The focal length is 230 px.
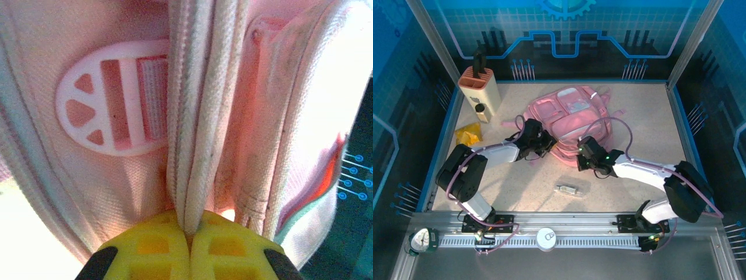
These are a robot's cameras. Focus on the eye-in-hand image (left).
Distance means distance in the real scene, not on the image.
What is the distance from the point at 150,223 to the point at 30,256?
0.249 ft

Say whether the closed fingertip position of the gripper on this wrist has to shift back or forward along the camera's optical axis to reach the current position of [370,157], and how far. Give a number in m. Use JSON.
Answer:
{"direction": "forward", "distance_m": 0.504}

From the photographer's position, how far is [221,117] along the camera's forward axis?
70mm

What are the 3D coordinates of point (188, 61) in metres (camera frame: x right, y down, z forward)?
(0.001, -0.022, 0.063)

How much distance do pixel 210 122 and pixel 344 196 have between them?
0.696 meters

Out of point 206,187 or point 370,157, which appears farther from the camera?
point 370,157

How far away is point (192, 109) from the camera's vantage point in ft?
0.221

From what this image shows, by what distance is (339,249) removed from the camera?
0.579 m

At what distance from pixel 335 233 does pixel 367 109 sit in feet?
1.150

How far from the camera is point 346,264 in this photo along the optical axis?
565 millimetres

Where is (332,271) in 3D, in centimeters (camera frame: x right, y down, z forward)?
(37.5, 33.8, 57.4)

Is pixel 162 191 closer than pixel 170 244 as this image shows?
No

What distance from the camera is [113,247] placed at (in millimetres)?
63

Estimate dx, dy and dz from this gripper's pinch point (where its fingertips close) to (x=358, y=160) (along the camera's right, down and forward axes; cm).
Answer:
(46.4, 2.3, 51.5)

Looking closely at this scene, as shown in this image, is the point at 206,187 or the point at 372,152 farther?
the point at 372,152

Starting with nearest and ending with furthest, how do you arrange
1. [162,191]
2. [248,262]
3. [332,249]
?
[248,262], [162,191], [332,249]

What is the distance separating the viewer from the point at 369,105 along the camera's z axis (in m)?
0.629

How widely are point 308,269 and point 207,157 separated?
707mm

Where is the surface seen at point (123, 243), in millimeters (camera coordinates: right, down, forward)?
(-18, 30, 65)

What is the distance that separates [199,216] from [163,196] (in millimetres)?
19

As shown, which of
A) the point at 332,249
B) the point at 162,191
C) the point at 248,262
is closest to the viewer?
the point at 248,262

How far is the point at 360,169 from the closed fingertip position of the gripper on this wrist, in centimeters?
69.0

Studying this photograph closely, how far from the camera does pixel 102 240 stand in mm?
89

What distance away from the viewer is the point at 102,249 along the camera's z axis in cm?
6.2

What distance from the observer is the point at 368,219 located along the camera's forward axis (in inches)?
22.29

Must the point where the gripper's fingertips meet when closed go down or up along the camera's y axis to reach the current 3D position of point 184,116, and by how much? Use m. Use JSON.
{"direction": "up", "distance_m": 0.041}
